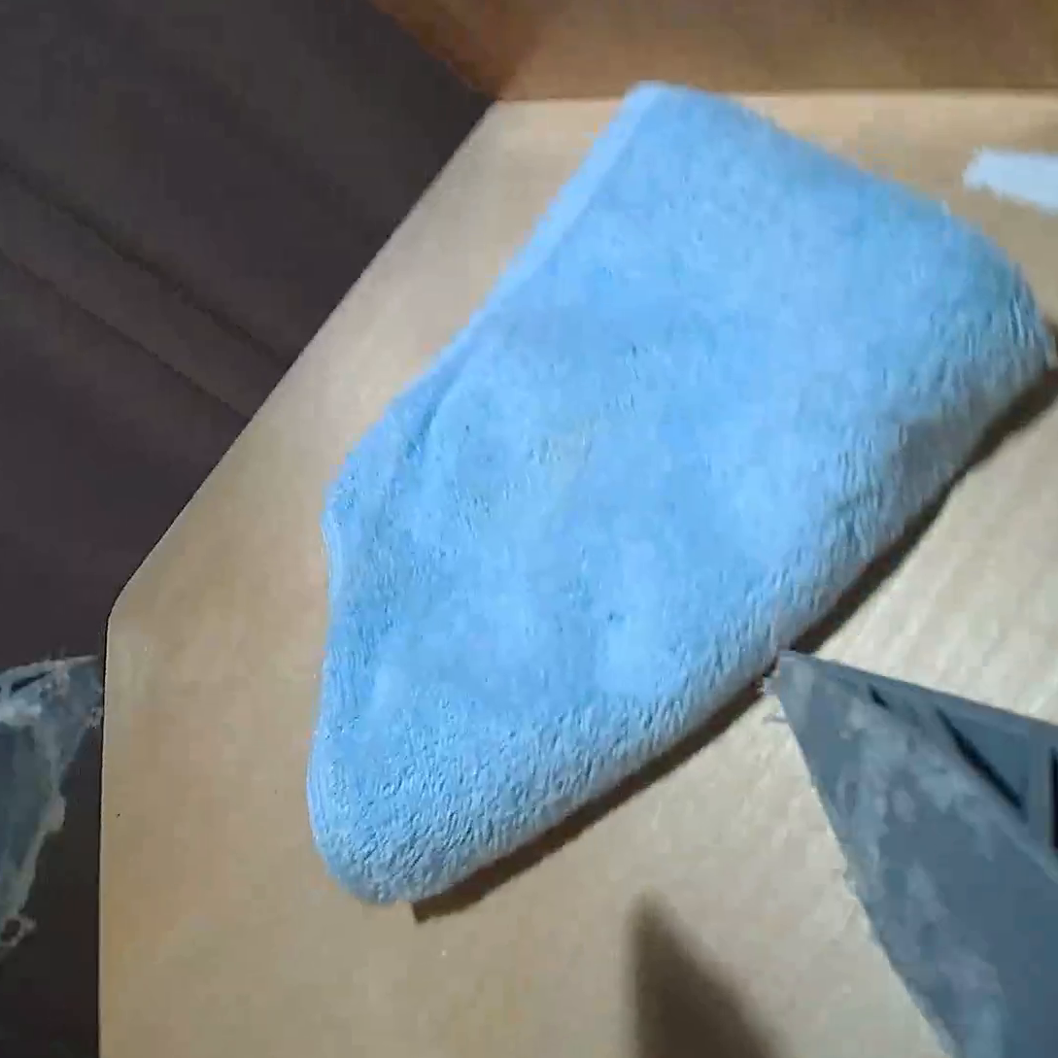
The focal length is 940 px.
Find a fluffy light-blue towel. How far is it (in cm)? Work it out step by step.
Location: (741, 354)
Opposite edges: (313, 827), (885, 180)
Size in the image = √((885 - 313)² + (827 - 180)²) = 864 px
Actual size ≈ 19.4 cm
Depth = focal length × actual size / size in the image = 940 × 19.4 / 864 = 21.1 cm
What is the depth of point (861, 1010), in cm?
13.3
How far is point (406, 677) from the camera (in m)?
0.224
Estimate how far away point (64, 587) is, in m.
1.069
